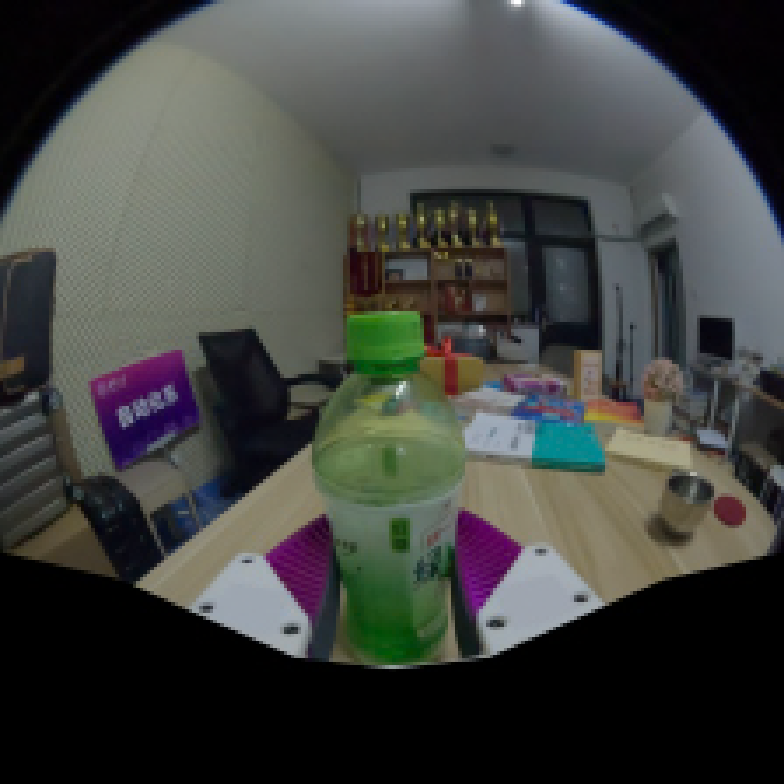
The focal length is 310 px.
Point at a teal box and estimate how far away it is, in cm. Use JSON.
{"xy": [568, 446], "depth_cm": 45.3}
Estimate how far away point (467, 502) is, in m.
0.355
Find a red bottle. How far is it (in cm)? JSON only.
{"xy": [449, 369], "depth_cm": 84.1}
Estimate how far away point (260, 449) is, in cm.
124.1
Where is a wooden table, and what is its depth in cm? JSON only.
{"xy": [561, 533], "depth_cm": 26.3}
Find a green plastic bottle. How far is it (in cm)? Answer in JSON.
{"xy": [386, 491], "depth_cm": 9.1}
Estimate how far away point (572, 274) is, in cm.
294.6
